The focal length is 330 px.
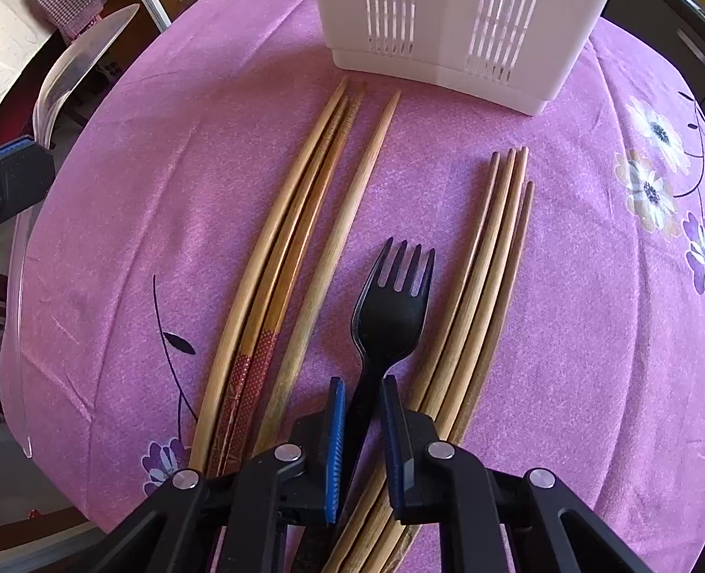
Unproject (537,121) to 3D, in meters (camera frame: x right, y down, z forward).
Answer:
(0.127, -0.118, 0.183)

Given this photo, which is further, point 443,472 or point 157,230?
point 157,230

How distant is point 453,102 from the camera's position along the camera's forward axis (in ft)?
0.612

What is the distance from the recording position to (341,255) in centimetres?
16.6

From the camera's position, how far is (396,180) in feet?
0.574

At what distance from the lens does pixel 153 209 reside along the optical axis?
18.7 centimetres

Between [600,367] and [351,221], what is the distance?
16.0cm

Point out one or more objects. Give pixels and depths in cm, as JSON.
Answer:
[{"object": "black plastic fork", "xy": [393, 305], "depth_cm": 14.4}]

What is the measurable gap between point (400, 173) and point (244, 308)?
0.110m

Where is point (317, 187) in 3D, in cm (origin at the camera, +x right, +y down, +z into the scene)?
(-1.9, -5.4, 17.3)

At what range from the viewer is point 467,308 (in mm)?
147

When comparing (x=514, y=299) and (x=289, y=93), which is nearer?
(x=514, y=299)

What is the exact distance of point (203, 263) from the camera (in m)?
0.172

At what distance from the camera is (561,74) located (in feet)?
0.421

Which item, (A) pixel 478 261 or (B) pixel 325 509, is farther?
(A) pixel 478 261

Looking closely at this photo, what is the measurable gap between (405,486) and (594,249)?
17.5 centimetres

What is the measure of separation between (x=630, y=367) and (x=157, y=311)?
0.280 m

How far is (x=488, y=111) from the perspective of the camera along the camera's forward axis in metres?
0.184
